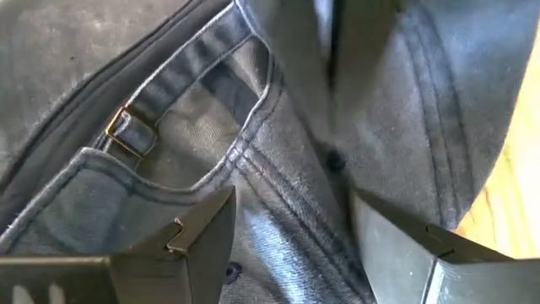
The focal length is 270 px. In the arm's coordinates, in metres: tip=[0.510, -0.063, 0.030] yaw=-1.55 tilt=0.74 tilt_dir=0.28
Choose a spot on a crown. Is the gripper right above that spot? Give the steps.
Crown: pixel (287, 185)
Going straight down, the gripper lands at: (297, 202)
Offset right in the picture ≈ -0.003 m
Offset up in the picture ≈ 0.005 m
Picture right, in the arm's axes = (cos(yaw), sin(yaw)) = (cos(-1.55), sin(-1.55)) = (0.021, -1.000)
Picture up, in the arm's axes = (-sin(yaw), cos(yaw)) = (1.000, 0.021)
Move = offset right * picture right + offset up * picture up = -0.003 * (0.021, -1.000) + 0.005 * (1.000, 0.021) = (0.005, 0.003) m
Target = tip + move = (0.510, -0.063) + (0.005, 0.003) = (0.515, -0.060) m
Length of the move = sqrt(0.005^2 + 0.003^2) = 0.006 m
Lined up (within 0.02 m)? 0.006 < 0.02, so yes
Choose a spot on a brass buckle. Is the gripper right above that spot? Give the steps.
Brass buckle: pixel (126, 127)
Going straight down, the gripper lands at: (297, 202)
Offset right in the picture ≈ -0.081 m
Offset up in the picture ≈ 0.038 m
Picture right, in the arm's axes = (cos(yaw), sin(yaw)) = (cos(-1.55), sin(-1.55)) = (0.021, -1.000)
Picture up, in the arm's axes = (-sin(yaw), cos(yaw)) = (1.000, 0.021)
Move = offset right * picture right + offset up * picture up = -0.081 * (0.021, -1.000) + 0.038 * (1.000, 0.021) = (0.036, 0.082) m
Target = tip + move = (0.510, -0.063) + (0.036, 0.082) = (0.546, 0.019) m
Length of the move = sqrt(0.036^2 + 0.082^2) = 0.090 m
Lined up (within 0.02 m)? 0.090 >= 0.02, so no
